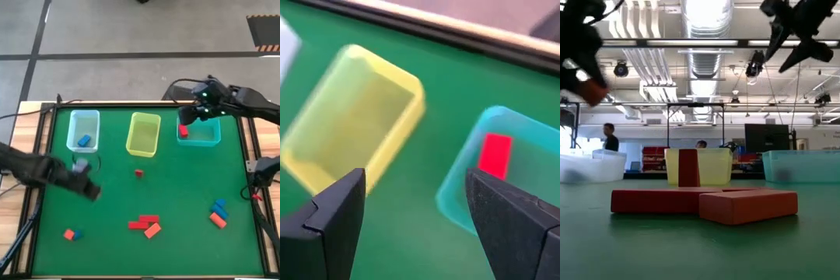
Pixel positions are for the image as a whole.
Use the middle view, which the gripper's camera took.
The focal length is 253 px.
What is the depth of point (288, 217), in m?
0.063
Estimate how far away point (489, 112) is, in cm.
28.3
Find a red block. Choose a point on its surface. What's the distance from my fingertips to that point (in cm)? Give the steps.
Where the fingertips would meet: at (421, 178), depth ≈ 10.9 cm
Red block: at (494, 152), depth ≈ 29.6 cm
Forward = object depth - fingertip depth = 29.6 - 10.9 = 18.7 cm
Right of the fingertips ≈ 10.3 cm
Down from the fingertips ≈ 0.2 cm
Total distance = √(forward² + right² + down²) = √(18.7² + 10.3² + 0.2²) = 21.3 cm
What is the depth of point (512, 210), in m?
0.072
